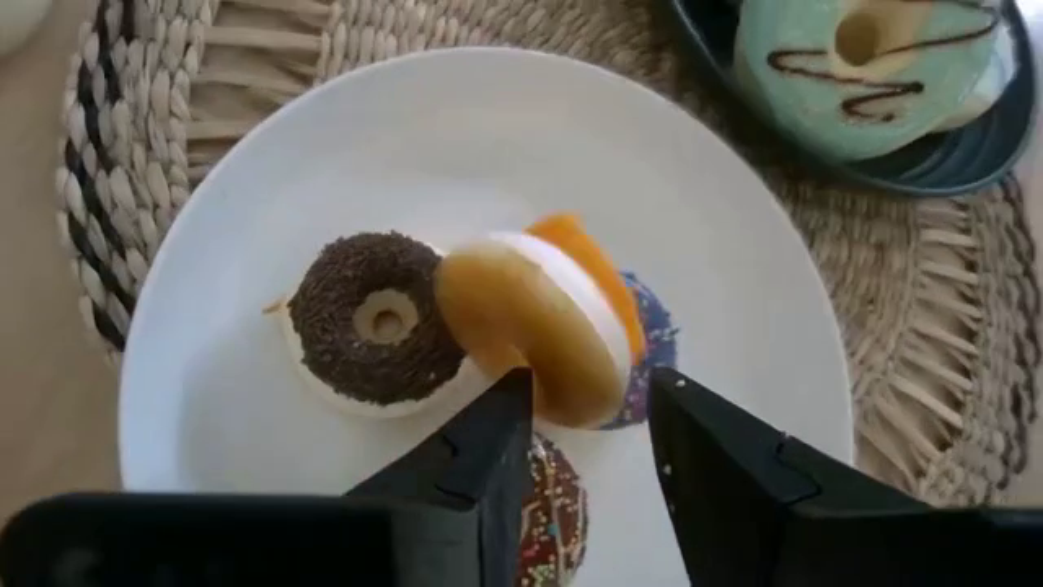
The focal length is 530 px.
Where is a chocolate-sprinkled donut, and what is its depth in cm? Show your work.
Pixel: (372, 318)
Endpoints: (351, 237), (393, 403)
Apparent span = √((393 − 351)² + (403 − 237)²) = 171 px
Physical span ≈ 4.4 cm
Distance = focal length × physical span ÷ apparent span = 530 × 4.4 ÷ 171 = 13.6 cm
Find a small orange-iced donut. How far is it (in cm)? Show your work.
Pixel: (546, 328)
Endpoints: (486, 239), (618, 409)
Apparent span = √((618 − 486)² + (409 − 239)²) = 215 px
Physical span ≈ 4.5 cm
Distance = focal length × physical span ÷ apparent span = 530 × 4.5 ÷ 215 = 11.1 cm
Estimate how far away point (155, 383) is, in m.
0.12
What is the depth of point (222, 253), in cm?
13.3
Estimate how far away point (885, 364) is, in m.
0.21
